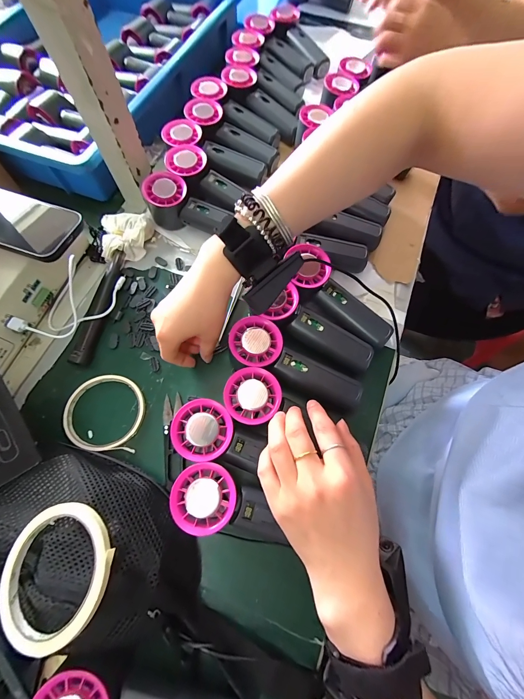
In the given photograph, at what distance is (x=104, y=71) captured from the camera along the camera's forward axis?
0.305 metres

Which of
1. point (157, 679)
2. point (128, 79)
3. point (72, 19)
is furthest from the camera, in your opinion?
point (128, 79)

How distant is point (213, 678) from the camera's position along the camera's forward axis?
0.241 m

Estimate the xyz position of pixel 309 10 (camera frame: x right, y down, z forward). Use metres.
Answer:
(0.109, -0.780, 0.662)

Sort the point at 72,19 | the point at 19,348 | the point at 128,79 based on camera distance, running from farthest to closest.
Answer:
the point at 128,79, the point at 19,348, the point at 72,19

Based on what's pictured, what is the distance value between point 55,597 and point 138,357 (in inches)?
8.89

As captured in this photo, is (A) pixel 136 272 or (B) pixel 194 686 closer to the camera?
(B) pixel 194 686

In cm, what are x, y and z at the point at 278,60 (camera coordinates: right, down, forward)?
(3.0, -52.4, 52.1)

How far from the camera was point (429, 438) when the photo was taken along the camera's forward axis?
34.4 centimetres

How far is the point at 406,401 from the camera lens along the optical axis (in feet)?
1.414

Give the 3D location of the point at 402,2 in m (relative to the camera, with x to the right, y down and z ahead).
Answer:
(0.205, -0.507, 0.419)

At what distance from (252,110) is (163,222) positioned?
0.245 m

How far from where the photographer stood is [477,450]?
0.700 ft

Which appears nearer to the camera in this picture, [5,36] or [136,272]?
[136,272]

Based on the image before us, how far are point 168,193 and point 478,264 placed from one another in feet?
1.790

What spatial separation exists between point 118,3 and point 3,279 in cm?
80.8

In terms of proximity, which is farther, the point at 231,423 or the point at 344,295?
the point at 344,295

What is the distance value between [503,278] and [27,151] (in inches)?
30.65

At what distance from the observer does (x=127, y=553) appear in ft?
0.779

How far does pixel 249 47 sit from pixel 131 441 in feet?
2.220

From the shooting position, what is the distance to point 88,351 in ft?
1.137

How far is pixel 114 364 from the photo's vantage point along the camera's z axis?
35.1cm

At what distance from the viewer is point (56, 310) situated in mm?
377
